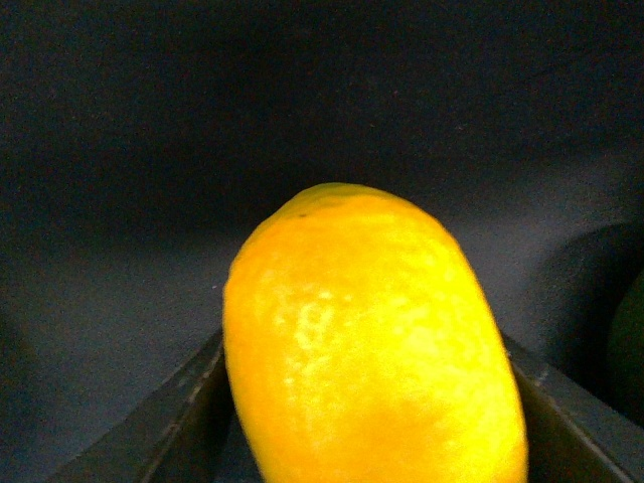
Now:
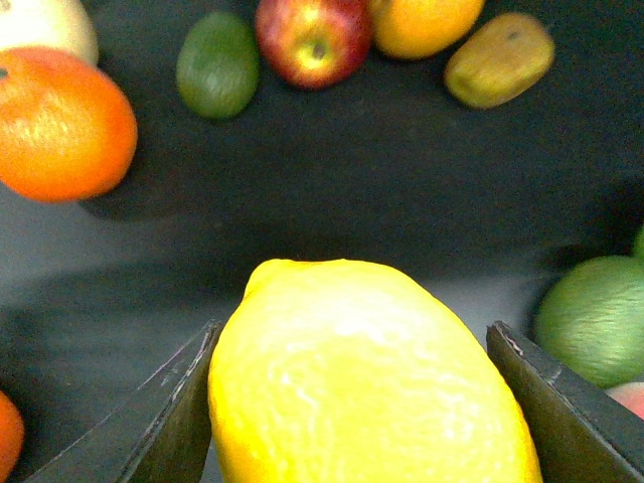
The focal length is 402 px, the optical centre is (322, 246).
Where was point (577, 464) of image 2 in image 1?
on the gripper
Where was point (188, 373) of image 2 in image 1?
on the gripper
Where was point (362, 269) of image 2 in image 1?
moved
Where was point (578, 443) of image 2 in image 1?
on the gripper
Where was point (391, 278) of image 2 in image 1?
moved
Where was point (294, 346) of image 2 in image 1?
moved
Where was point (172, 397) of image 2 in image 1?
on the gripper
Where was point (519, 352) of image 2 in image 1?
on the gripper
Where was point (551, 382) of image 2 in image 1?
on the gripper
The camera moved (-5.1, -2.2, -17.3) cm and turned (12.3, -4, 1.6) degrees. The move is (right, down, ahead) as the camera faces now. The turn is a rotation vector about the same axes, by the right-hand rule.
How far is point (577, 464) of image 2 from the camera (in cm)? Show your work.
In image 1: it moves with the camera, so can't triangulate
Estimated depth ≈ 6.9 cm
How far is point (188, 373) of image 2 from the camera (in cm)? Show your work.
In image 1: it moves with the camera, so can't triangulate
Estimated depth ≈ 7.6 cm
